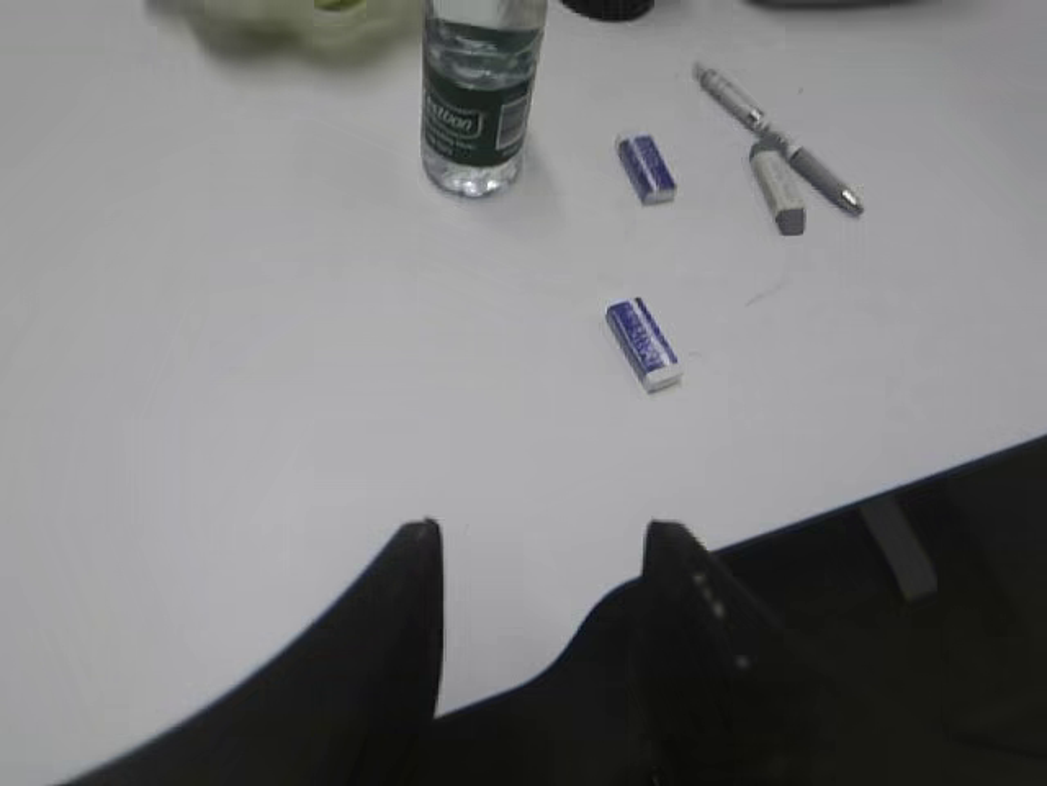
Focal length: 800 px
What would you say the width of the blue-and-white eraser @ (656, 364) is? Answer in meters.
0.022

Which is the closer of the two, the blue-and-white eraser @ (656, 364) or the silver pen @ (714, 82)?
blue-and-white eraser

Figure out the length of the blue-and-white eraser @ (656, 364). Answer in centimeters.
5.1

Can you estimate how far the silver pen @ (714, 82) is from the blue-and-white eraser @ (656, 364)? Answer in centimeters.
23.0

